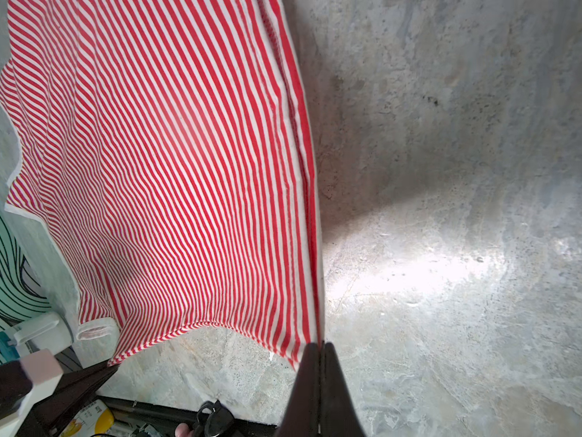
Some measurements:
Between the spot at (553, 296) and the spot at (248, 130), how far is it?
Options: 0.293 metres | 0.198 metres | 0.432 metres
0.198 metres
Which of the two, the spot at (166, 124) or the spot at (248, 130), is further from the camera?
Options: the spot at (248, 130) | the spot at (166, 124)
the spot at (166, 124)
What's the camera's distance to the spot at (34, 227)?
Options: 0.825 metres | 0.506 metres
0.506 metres
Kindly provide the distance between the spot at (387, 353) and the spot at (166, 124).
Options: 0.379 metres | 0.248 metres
0.248 metres
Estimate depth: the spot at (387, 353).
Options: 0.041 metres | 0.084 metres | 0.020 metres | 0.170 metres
0.170 metres
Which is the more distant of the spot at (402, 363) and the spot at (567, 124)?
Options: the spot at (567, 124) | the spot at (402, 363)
the spot at (402, 363)
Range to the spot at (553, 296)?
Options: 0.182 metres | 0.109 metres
0.109 metres
